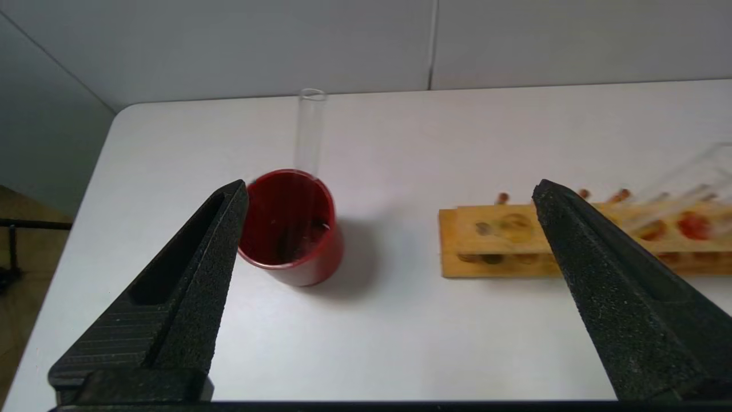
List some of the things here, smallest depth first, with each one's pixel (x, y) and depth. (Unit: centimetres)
- wooden test tube rack: [501, 239], 26.4 cm
- clear glass test tube: [688, 194], 35.4 cm
- red cup: [291, 232], 36.7 cm
- clear glass test tube: [311, 102], 44.4 cm

